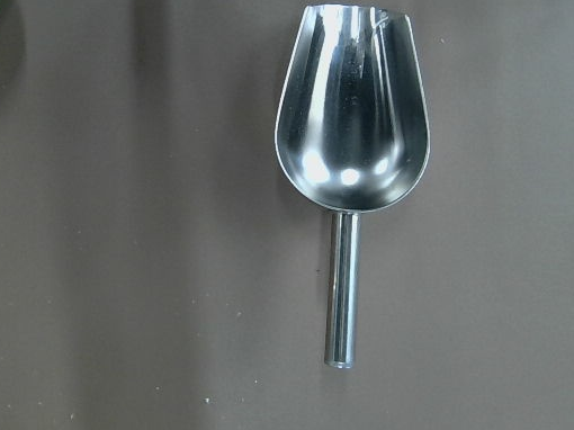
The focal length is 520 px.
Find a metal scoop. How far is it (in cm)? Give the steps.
Pixel: (353, 132)
Opposite edges: (352, 6), (352, 363)
Apparent span = 363 - 6 = 357 px
True span ~ 23.4 cm
Distance from the camera = focal length * true span / apparent span = 520 * 23.4 / 357 = 34.1 cm
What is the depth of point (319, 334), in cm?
36.8
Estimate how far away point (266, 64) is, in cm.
36.6
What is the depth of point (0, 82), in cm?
36.7
